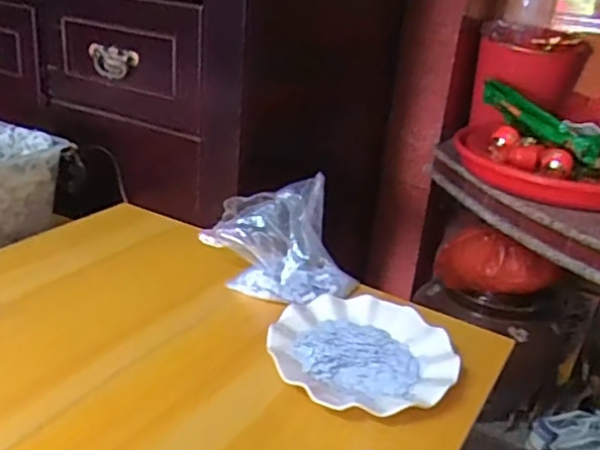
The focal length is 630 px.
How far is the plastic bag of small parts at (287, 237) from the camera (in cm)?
73.7
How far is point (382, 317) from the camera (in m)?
0.62
